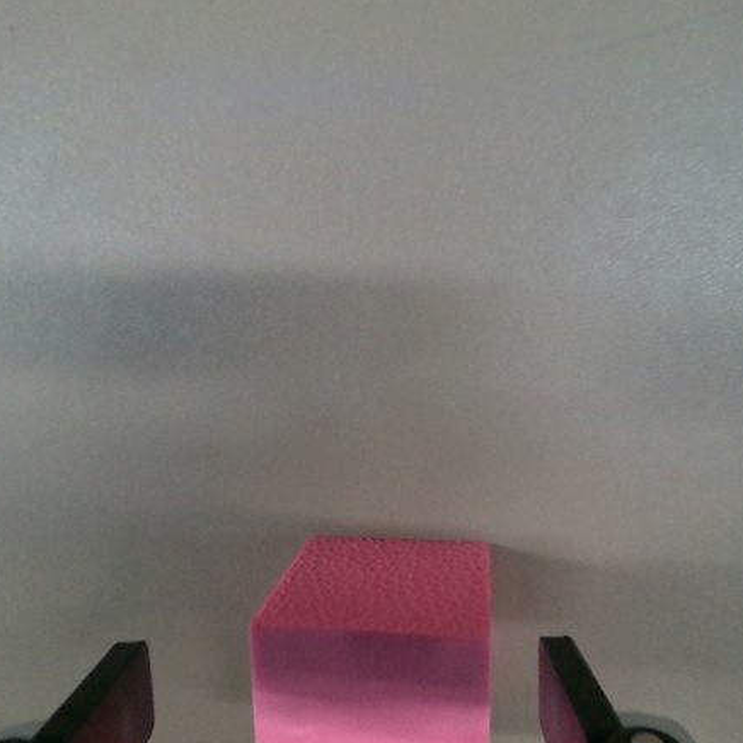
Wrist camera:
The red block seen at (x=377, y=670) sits 1 cm from the gripper's fingertips.
